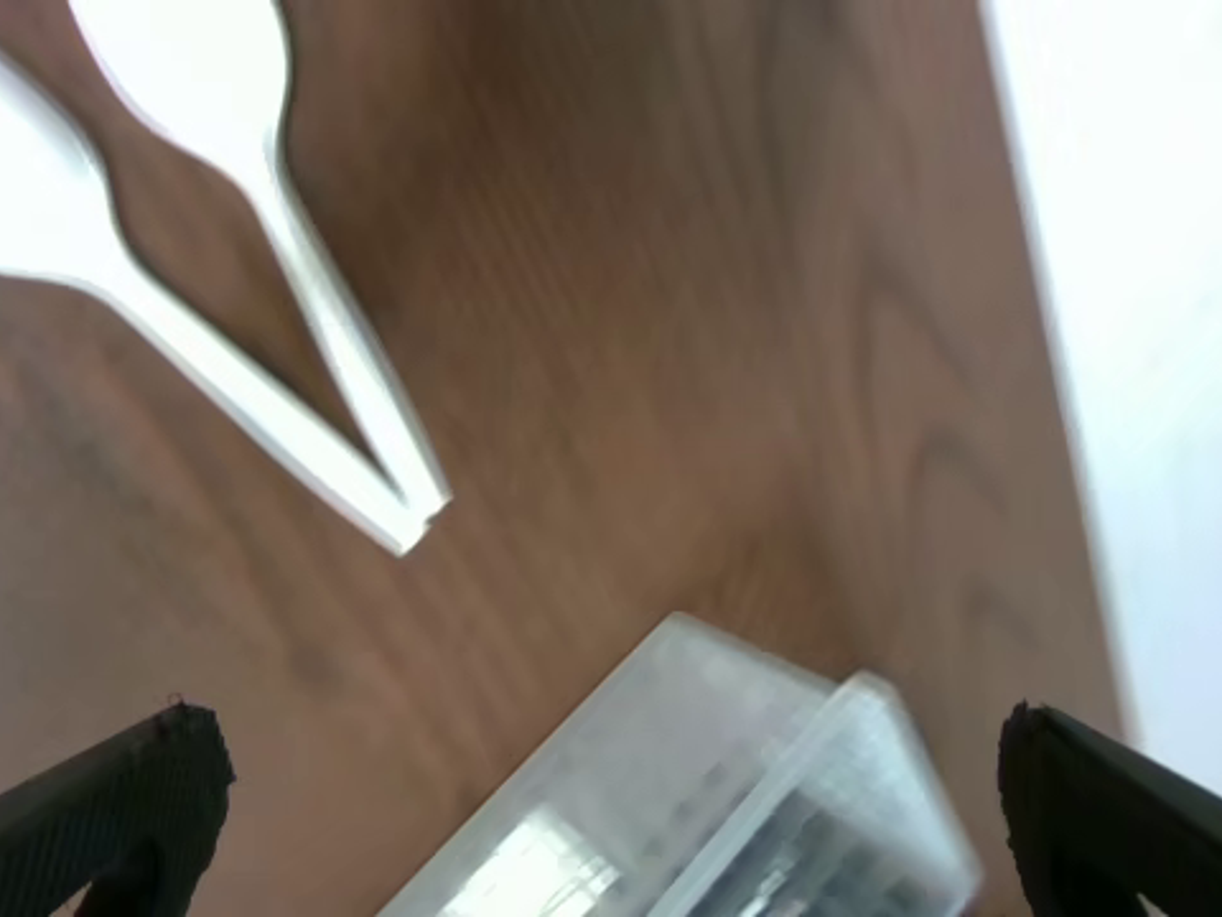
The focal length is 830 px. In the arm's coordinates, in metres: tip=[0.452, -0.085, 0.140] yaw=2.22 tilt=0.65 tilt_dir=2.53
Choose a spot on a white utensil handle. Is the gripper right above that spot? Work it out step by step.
White utensil handle: at (245, 390)
Spot straight below the gripper: (255, 460)
Offset right in the image ≈ -0.001 m
Offset up in the image ≈ 0.018 m
Image right, in the arm's axes = (cos(yaw), sin(yaw)) = (cos(2.22), sin(2.22)) = (-0.605, 0.797)
Image up, in the arm's axes = (-sin(yaw), cos(yaw)) = (-0.797, -0.605)
Move = offset right * image right + offset up * image up = -0.001 * (-0.605, 0.797) + 0.018 * (-0.797, -0.605) = (-0.014, -0.012) m
New position = tip + move = (0.452, -0.085) + (-0.014, -0.012) = (0.438, -0.097) m
Distance to move = sqrt((-0.014)^2 + (-0.012)^2) = 0.018 m
Lined up (within 0.02 m)? 0.018 < 0.02, so yes
